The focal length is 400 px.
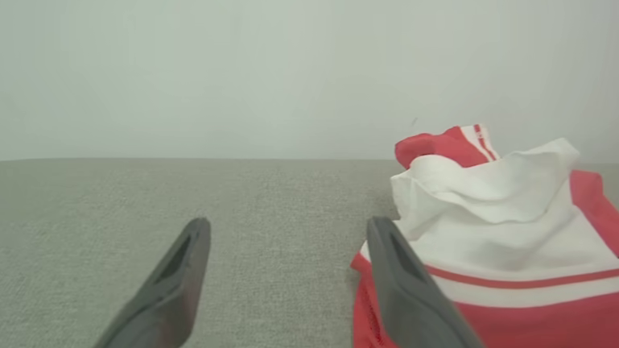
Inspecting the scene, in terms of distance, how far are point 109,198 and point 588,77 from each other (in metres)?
0.708

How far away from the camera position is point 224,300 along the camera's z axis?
23.6cm

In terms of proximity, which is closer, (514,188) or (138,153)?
(514,188)

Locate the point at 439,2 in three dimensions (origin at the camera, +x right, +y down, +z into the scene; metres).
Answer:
(0.177, -0.235, 0.558)

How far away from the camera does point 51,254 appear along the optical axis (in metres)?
0.264

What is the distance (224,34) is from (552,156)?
45.0cm

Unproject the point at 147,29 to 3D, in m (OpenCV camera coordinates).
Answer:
(-0.215, -0.193, 0.515)

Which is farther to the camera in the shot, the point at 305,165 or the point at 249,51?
the point at 249,51

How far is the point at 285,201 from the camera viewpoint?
347mm

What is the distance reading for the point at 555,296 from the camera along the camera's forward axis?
0.630ft

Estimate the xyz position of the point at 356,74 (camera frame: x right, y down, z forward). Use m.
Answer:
(0.068, -0.144, 0.584)

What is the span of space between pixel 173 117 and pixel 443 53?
40.4 centimetres

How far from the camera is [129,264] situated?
25.9 cm

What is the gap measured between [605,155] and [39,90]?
0.917m

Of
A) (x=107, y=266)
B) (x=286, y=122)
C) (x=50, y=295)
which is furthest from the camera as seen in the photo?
(x=286, y=122)

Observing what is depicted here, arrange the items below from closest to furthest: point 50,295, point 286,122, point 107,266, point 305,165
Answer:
point 50,295, point 107,266, point 305,165, point 286,122

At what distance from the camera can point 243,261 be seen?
268 millimetres

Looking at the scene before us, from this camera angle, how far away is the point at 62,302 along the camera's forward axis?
0.226 m

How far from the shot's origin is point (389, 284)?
0.089 metres

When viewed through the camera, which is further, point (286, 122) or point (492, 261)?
point (286, 122)

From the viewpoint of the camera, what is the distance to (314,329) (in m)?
0.223

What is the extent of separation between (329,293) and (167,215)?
15.2 centimetres

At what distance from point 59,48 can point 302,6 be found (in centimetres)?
33.2
